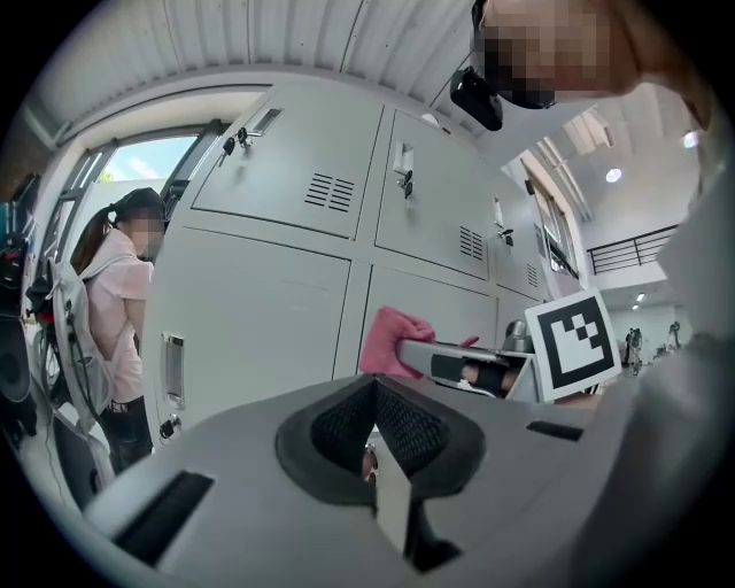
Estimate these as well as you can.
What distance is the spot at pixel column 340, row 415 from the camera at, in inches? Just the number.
2.9
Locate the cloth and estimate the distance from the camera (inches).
column 391, row 341, 7.1in
